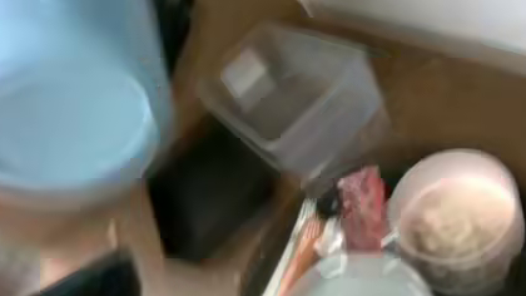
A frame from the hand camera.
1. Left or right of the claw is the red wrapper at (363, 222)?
right
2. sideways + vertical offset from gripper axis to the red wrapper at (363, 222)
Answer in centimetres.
5.3 centimetres to the right / 23.8 centimetres down
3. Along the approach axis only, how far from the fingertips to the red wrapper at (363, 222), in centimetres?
roughly 31.8 centimetres
